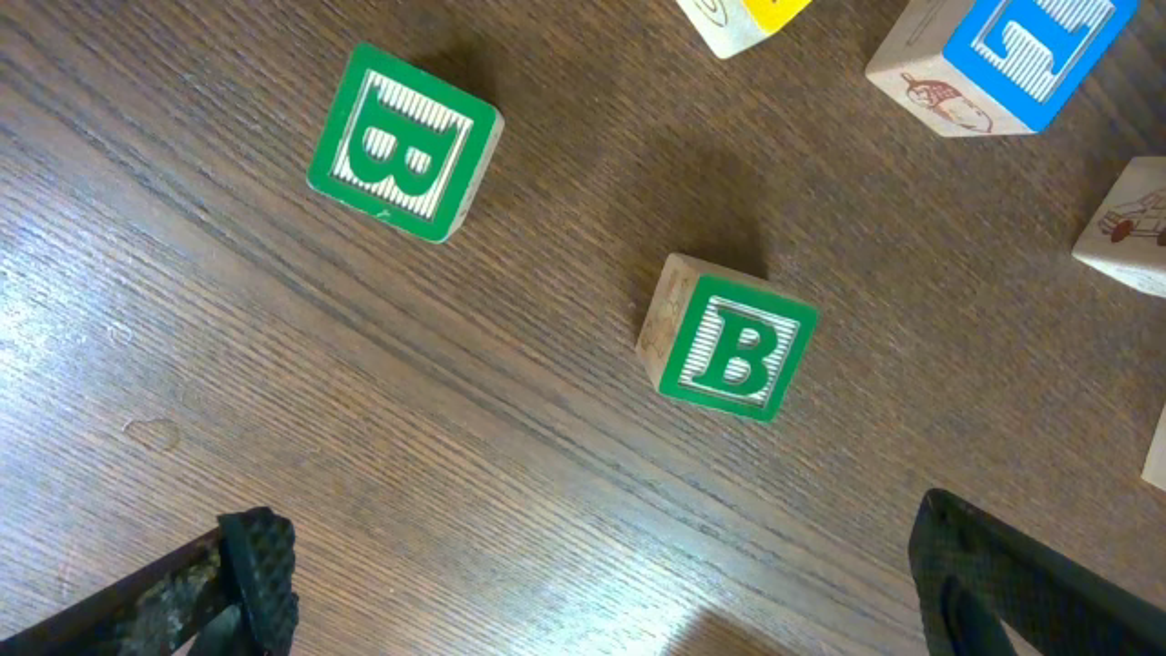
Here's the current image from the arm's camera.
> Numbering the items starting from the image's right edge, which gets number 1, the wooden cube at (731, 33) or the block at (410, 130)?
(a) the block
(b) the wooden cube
(b)
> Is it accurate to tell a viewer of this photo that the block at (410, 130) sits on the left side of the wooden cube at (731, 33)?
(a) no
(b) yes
(b)
